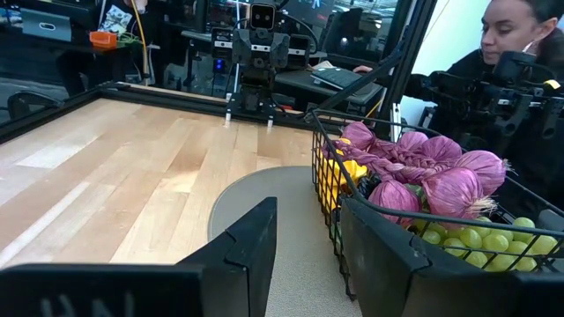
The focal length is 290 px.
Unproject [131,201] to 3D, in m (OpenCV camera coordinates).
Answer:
(-0.196, 0.050, 0.364)

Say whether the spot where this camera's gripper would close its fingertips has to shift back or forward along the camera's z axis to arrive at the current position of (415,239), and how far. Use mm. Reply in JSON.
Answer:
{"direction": "back", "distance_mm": 40}

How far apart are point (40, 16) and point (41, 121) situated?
125.3cm

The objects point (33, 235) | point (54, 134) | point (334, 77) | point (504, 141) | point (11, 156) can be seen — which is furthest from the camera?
point (334, 77)

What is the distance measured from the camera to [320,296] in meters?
0.285

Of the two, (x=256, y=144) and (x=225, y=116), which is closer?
(x=256, y=144)

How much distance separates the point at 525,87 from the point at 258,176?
63.4 centimetres

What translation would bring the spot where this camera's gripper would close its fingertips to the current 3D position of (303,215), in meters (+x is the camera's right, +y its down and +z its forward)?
(0.017, 0.057, 0.297)

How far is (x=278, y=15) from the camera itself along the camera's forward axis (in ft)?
1.692

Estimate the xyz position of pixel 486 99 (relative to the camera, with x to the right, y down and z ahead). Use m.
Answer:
(0.496, -0.155, 0.696)

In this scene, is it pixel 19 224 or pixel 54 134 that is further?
pixel 54 134

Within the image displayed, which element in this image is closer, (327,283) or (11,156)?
(327,283)

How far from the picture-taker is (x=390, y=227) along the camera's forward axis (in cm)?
7.6

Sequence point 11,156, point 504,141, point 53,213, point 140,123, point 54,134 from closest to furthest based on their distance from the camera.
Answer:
point 53,213 < point 11,156 < point 54,134 < point 140,123 < point 504,141

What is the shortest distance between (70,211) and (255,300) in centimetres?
35.1

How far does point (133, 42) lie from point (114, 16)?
0.582ft

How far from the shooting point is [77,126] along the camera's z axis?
0.521 meters

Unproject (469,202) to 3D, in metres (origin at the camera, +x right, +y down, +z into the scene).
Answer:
(0.166, 0.037, 0.254)

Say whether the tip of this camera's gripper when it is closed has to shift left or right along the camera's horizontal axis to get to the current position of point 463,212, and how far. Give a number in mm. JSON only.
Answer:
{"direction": "right", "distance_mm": 152}

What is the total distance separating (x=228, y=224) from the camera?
1.168ft

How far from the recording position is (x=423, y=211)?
0.910ft

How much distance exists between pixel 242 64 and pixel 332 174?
31.2 cm

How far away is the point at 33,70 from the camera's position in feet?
6.783

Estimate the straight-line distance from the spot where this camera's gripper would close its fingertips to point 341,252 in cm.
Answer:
24.7

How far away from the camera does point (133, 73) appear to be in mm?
1976

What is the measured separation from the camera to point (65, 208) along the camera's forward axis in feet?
1.081

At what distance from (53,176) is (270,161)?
326 millimetres
